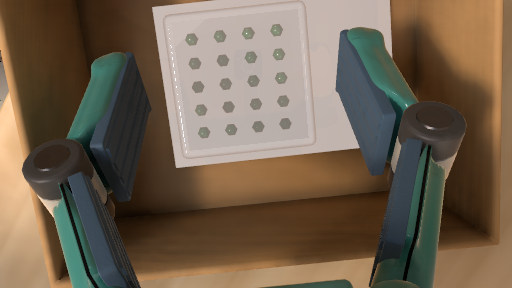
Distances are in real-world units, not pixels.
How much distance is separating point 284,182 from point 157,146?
0.198ft

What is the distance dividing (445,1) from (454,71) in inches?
1.03

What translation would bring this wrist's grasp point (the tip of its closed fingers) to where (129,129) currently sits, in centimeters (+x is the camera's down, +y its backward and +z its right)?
(1.5, 1.3, -3.3)

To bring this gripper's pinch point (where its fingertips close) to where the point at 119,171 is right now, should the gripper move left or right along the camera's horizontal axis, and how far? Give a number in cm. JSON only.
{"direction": "left", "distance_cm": 3.3}

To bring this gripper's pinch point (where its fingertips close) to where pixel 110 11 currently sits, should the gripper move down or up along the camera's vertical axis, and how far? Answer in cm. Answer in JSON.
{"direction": "up", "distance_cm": 3.7}

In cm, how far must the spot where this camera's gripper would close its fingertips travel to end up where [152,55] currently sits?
6.0

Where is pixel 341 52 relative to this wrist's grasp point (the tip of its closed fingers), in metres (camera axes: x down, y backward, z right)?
(-0.012, 0.000, 0.034)

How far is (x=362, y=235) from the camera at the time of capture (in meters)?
0.14

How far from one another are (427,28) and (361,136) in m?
0.07

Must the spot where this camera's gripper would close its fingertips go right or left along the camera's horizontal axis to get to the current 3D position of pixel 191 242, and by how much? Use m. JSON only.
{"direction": "left", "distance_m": 0.020}

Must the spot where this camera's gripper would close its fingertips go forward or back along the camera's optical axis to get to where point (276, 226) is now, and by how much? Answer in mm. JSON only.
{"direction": "forward", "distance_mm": 26}

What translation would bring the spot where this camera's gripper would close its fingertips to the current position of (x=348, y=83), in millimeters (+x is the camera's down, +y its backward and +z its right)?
(0, 6, 34)

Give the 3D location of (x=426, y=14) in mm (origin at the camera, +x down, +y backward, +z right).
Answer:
(-53, -165, 69)

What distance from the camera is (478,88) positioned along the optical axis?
0.13 m

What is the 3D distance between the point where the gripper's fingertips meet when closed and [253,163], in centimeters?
5.8

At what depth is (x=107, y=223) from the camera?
9.0 cm

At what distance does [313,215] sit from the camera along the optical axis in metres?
0.17

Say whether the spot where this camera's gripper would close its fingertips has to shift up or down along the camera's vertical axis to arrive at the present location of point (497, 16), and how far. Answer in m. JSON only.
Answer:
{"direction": "up", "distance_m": 0.019}

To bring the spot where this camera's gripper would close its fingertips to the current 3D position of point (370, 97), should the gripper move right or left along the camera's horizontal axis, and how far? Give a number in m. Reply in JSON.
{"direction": "right", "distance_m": 0.036}

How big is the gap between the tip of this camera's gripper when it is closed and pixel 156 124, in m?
0.06
